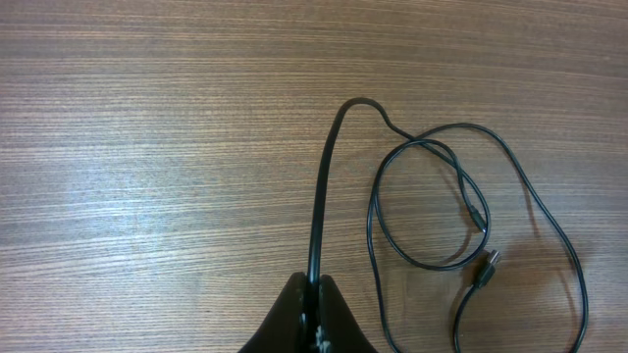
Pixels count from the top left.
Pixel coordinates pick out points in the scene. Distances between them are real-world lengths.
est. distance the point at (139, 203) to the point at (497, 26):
0.356 m
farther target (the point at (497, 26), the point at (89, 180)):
the point at (497, 26)
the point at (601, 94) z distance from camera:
0.310 m
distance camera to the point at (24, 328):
0.219 m
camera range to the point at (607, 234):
0.290 m
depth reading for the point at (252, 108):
0.261 m
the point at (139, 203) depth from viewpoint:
0.240 m
